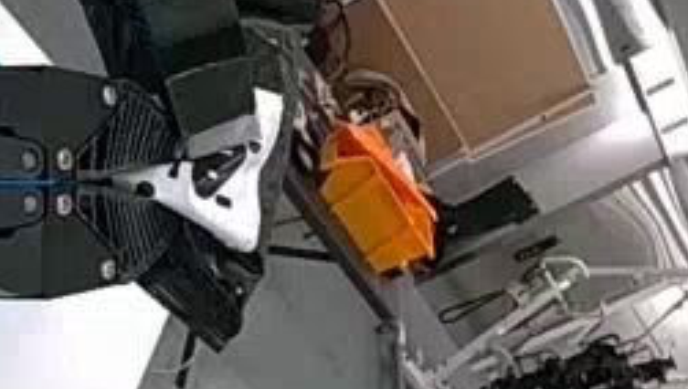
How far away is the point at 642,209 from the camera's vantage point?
4.775m

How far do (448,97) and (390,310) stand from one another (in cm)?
232.2

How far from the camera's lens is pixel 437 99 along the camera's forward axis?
361.5cm

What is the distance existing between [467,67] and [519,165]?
68.07 inches

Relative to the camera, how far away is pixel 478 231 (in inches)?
195.49

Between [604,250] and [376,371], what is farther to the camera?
[604,250]

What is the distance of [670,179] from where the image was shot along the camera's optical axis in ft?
15.270

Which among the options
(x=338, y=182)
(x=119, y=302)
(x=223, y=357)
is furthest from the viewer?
(x=223, y=357)

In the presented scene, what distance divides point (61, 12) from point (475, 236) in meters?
3.612

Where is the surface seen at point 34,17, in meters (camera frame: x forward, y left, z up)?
(2.087, 1.076, 0.617)

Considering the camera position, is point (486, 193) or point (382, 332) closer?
point (382, 332)

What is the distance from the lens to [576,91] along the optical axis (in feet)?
11.735

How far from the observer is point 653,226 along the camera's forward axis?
4826 millimetres

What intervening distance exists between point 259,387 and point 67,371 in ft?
5.816

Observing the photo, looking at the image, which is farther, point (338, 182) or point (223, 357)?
point (223, 357)

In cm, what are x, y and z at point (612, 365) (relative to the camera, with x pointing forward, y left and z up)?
(265.6, -121.6, -77.6)

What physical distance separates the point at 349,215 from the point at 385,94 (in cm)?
193.1

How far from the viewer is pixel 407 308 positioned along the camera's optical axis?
4.030 meters

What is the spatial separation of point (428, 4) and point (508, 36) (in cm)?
51.4

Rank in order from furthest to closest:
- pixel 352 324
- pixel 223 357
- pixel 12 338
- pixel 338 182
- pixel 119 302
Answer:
1. pixel 352 324
2. pixel 223 357
3. pixel 338 182
4. pixel 119 302
5. pixel 12 338

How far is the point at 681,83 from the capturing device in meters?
4.365

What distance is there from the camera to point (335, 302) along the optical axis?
321.8 centimetres

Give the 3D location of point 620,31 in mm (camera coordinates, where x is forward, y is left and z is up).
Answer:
(4142, -1985, 1170)
